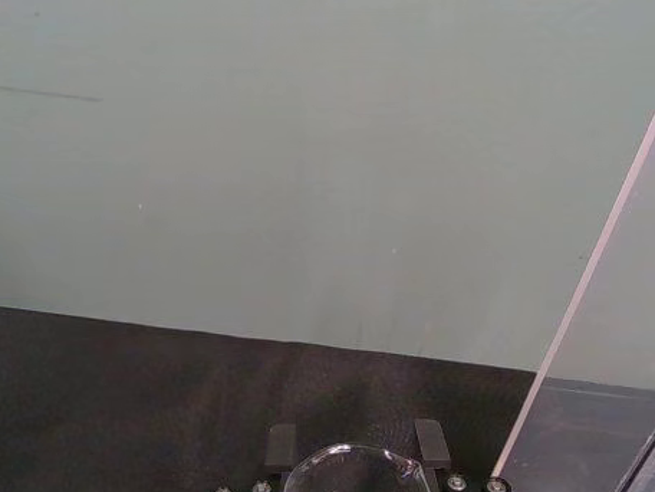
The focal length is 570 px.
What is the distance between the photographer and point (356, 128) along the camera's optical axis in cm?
58.8

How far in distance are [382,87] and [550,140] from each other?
0.598ft

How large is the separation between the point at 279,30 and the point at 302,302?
339mm

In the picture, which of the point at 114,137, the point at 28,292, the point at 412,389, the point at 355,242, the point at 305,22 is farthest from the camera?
the point at 28,292

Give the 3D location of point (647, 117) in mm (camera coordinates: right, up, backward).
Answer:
(317, 128, -556)

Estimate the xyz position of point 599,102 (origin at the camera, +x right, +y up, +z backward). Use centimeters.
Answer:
(26.8, 14.1, -55.2)

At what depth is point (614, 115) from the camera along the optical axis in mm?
558

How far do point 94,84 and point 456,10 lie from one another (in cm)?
36.3

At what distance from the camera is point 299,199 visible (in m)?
0.641

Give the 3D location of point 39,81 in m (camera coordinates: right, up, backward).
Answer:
(-0.293, 0.168, -0.575)

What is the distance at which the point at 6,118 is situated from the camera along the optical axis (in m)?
0.599

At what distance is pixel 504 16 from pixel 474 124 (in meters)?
0.106

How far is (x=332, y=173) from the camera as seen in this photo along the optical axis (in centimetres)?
62.0

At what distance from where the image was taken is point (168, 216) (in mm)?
660

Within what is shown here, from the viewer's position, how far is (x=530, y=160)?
593 mm

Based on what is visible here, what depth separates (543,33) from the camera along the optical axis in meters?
0.521

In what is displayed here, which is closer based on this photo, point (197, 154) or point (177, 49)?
point (177, 49)

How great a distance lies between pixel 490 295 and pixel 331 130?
0.292 m

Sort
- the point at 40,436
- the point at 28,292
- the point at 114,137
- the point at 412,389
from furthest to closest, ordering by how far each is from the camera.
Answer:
the point at 28,292
the point at 114,137
the point at 412,389
the point at 40,436

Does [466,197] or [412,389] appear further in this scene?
[466,197]

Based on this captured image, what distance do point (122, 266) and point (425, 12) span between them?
1.507 feet

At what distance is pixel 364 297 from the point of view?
0.720 meters

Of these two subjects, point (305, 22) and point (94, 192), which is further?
point (94, 192)
